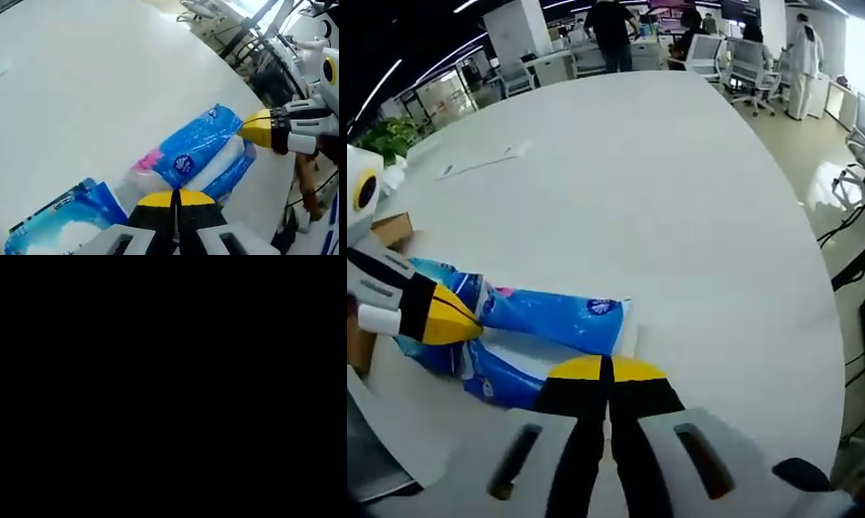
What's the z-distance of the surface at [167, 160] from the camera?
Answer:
121mm
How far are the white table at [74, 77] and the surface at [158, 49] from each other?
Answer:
165mm
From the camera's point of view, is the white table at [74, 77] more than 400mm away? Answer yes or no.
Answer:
No
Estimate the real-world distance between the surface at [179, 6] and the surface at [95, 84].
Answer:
3391mm
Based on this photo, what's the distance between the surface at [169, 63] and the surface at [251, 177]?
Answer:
250mm
